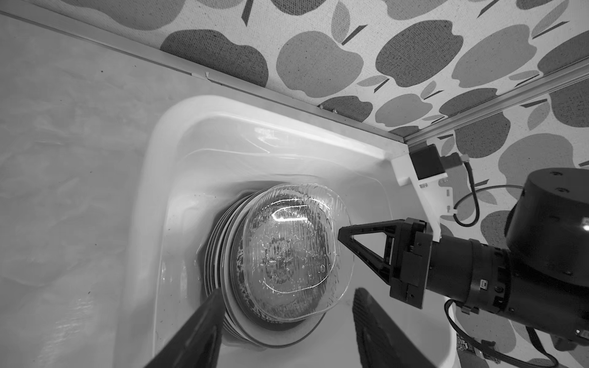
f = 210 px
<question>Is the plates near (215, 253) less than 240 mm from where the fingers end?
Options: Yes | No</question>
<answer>Yes</answer>
